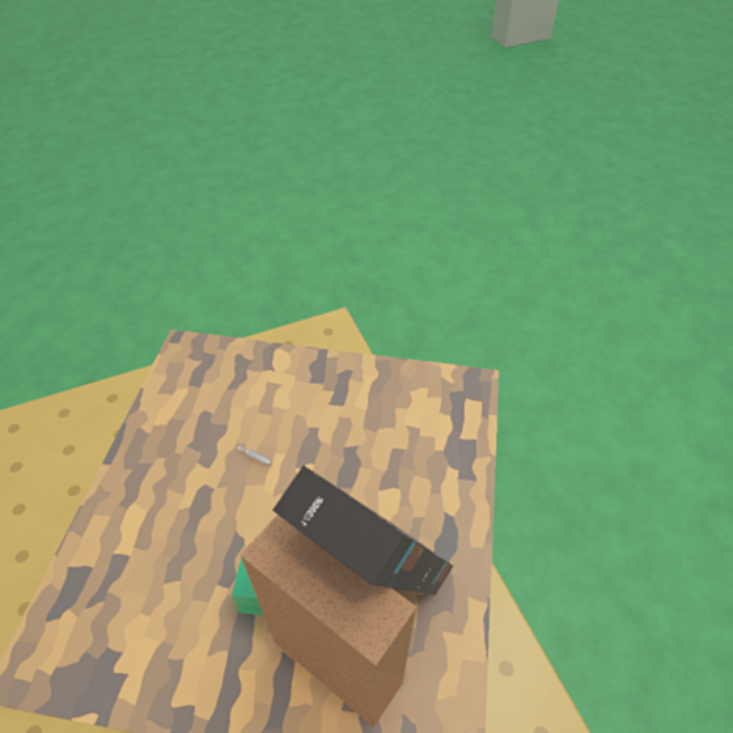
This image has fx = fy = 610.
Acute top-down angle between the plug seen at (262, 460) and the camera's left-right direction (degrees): 29°
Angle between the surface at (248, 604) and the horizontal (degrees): 90°
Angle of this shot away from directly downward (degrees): 40°
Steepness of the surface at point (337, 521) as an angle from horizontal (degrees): 22°
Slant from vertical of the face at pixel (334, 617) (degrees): 90°
